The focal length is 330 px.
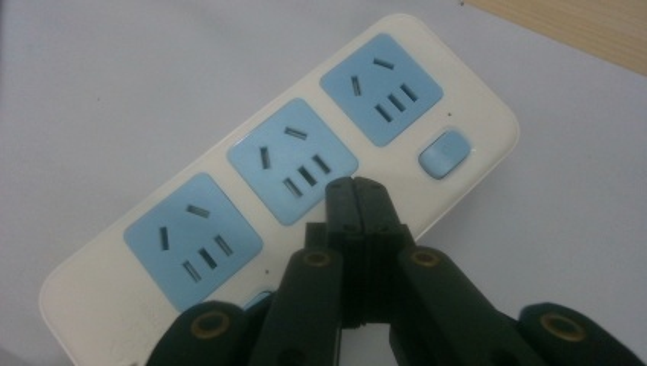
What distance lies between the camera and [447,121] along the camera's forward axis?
11.9 centimetres

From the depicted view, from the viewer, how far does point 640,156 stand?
0.497ft

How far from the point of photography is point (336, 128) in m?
0.117

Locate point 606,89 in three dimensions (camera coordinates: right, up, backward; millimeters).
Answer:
(136, 45, -158)

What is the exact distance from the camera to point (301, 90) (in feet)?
0.393

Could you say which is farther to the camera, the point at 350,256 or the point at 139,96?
the point at 139,96

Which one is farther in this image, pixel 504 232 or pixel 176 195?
pixel 504 232

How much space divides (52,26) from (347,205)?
168 millimetres

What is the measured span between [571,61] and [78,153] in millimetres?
232

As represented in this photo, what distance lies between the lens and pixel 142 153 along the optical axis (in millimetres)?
143

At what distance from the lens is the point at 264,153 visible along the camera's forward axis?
114 mm

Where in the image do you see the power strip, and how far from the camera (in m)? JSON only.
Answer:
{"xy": [305, 153], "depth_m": 0.115}

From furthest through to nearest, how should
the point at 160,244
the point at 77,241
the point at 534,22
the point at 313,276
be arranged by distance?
1. the point at 534,22
2. the point at 77,241
3. the point at 160,244
4. the point at 313,276

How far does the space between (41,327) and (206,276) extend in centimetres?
8.0

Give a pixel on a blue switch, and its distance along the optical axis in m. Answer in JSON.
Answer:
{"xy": [444, 153], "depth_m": 0.116}

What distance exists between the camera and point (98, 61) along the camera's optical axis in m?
0.150

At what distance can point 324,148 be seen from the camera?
4.54 inches

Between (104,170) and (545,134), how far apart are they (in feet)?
0.647

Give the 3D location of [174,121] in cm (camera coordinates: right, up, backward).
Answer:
(-6.6, 2.7, -14.6)
